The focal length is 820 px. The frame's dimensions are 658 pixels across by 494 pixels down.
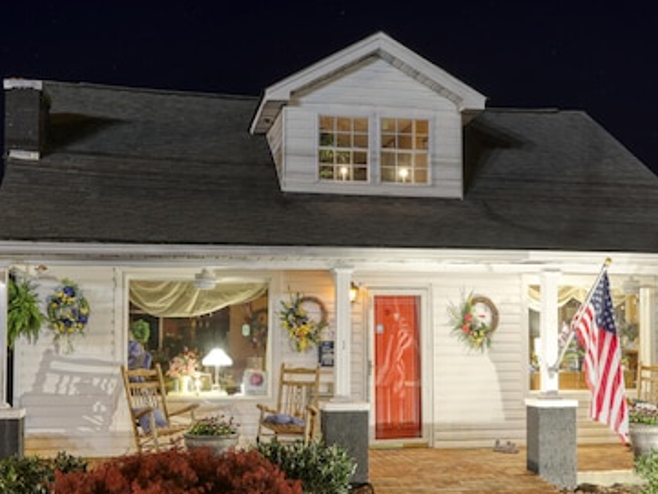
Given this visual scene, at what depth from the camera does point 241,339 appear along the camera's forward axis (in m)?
11.3

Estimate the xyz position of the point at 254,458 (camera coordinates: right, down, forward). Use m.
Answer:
(-0.58, 1.64, 6.26)

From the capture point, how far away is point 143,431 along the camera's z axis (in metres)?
9.99

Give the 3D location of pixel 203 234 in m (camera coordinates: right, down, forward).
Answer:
(-1.38, -0.14, 9.02)

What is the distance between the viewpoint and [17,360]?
10.5 meters

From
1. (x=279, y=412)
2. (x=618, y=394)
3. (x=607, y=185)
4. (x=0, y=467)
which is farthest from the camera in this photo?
(x=607, y=185)

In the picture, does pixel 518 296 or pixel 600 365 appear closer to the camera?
pixel 600 365

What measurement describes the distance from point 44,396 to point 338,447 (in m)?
4.54

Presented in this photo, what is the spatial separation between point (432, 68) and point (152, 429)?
240 inches

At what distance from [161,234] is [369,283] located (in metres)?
3.49

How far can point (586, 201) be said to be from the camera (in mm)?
11698

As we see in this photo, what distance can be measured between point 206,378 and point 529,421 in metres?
4.47

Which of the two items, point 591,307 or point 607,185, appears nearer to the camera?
point 591,307

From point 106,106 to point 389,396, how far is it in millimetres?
6299

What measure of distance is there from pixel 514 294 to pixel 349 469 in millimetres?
5007

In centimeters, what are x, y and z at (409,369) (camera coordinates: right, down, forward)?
(114, 173, 1145)

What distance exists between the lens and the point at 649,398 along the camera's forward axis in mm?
11595

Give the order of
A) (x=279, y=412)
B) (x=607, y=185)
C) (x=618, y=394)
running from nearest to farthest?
(x=618, y=394), (x=279, y=412), (x=607, y=185)

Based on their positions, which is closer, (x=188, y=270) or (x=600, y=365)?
(x=600, y=365)

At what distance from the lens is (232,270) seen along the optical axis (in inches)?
437

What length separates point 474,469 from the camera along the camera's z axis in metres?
9.39

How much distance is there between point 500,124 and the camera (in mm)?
13869

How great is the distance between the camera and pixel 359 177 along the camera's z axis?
11.5 meters
